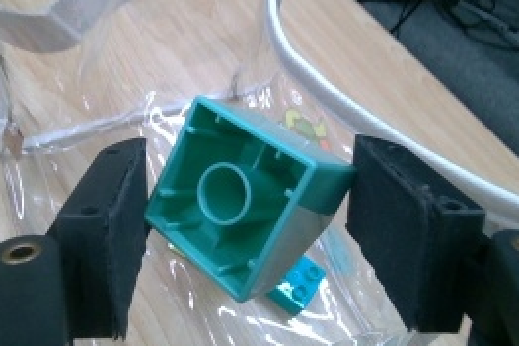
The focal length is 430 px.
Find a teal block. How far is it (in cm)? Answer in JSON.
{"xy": [293, 293], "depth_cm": 26.8}
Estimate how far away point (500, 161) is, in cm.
39.5
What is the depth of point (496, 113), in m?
1.456
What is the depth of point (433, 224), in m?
0.068
